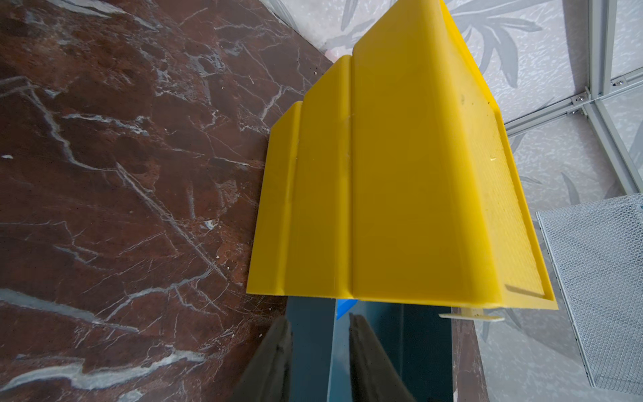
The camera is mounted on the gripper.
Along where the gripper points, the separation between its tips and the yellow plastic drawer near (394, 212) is 0.045 m.
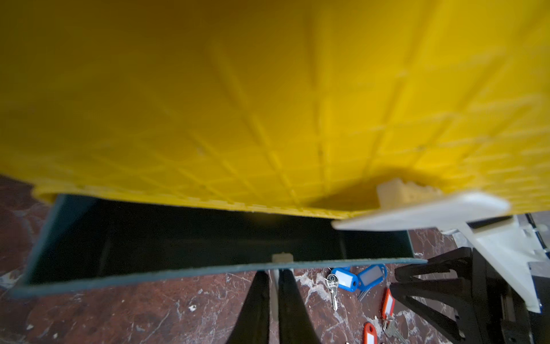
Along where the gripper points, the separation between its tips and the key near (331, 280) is 0.108 m.
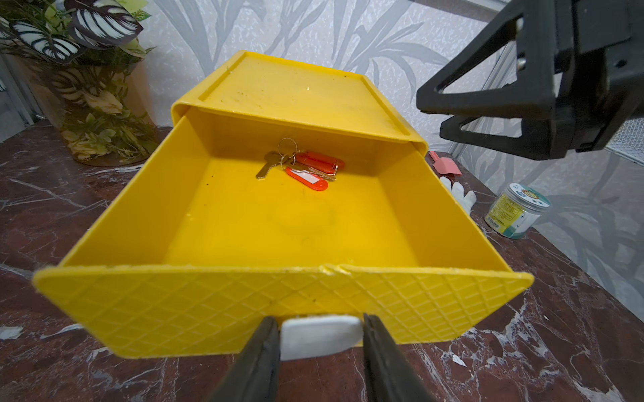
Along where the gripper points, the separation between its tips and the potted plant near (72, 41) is 0.277 m.
